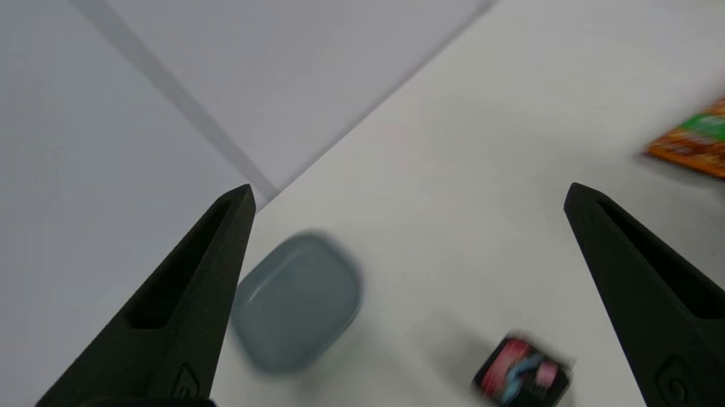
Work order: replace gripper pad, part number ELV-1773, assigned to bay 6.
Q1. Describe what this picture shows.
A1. Two dark gripper fingers reach over a pale table holding a blurry grey rounded object, a small dark box with a colourful pattern, and part of an orange and green packet.

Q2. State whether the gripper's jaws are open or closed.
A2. Wide open

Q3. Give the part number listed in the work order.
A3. The part number is ELV-1773.

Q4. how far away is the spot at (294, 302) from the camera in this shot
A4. It's 427 millimeters away.

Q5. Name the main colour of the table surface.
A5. The table surface is white.

